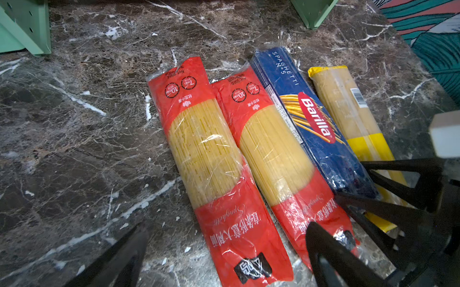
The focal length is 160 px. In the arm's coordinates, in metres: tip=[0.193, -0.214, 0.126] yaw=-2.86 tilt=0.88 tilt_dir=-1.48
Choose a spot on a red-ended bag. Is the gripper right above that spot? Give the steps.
Red-ended bag: at (206, 149)
Going straight down, the gripper lands at: (205, 221)
Offset right in the image ~ -0.003 m
Offset up in the image ~ 0.076 m
Image right, in the arm's axes = (cos(yaw), sin(yaw)) = (cos(-2.86), sin(-2.86)) = (-0.961, -0.278)
Image up, in the arm's axes = (-sin(yaw), cos(yaw)) = (0.278, -0.961)
Move = offset right * image right + offset up * image up = -0.003 * (-0.961, -0.278) + 0.076 * (0.278, -0.961) = (0.024, -0.072) m
Target = tip + move = (0.193, -0.214) + (0.024, -0.072) = (0.217, -0.286) m
Distance to move = sqrt(0.024**2 + (-0.072)**2) = 0.076 m
Lined up (within 0.02 m)? 0.076 >= 0.02, so no
